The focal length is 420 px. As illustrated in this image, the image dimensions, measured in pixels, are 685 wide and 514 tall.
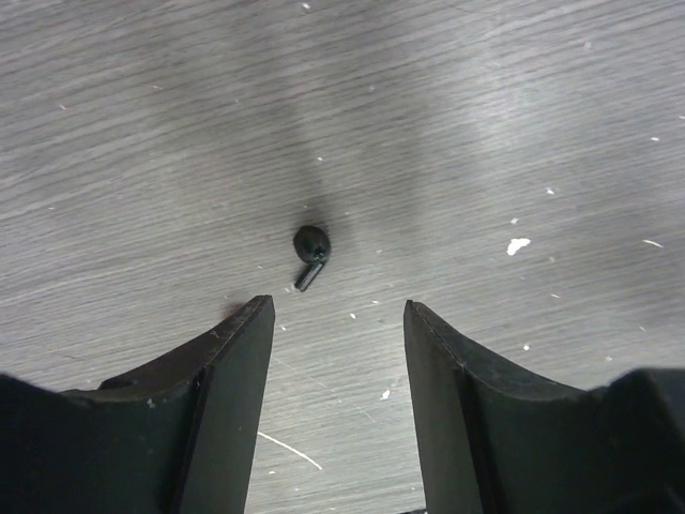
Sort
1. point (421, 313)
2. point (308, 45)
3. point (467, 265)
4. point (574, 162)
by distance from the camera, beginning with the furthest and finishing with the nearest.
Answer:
point (467, 265)
point (574, 162)
point (308, 45)
point (421, 313)

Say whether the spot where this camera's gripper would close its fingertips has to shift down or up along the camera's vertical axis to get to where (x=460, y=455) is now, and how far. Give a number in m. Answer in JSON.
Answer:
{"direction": "down", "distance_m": 0.021}

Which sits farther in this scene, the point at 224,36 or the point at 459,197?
the point at 459,197

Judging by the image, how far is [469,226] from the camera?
18.4 cm

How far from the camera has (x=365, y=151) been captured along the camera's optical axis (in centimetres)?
16.6

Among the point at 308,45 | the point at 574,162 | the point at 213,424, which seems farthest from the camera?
the point at 574,162

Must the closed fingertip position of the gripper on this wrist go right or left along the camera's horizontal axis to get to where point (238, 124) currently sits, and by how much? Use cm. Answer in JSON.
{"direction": "left", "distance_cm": 3.7}

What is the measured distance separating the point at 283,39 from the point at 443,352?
4.68 inches

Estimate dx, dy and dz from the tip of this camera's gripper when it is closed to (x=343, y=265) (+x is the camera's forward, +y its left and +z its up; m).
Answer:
(0.041, -0.002, 0.014)

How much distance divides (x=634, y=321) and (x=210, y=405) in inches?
8.71

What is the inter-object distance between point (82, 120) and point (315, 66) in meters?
0.089

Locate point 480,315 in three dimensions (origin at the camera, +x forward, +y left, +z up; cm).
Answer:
(20.7, -6.8, -2.8)

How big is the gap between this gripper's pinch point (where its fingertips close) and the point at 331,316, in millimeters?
55

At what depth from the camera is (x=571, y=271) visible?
19.8 centimetres

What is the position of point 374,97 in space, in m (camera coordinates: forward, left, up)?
(0.157, -0.012, 0.060)

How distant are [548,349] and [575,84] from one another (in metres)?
0.132

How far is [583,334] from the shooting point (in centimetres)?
21.7

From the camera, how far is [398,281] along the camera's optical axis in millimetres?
196

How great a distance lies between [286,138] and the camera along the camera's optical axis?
0.162m

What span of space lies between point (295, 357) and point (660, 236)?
0.598 ft

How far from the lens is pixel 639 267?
199mm

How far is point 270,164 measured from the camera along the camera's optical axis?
167 millimetres

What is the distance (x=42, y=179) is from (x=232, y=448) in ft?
0.455

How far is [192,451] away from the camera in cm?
7.1

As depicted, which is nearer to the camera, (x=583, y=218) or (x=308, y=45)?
(x=308, y=45)

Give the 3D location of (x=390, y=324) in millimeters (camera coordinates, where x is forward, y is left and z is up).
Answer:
(208, -23, -33)

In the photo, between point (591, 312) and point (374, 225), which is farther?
point (591, 312)
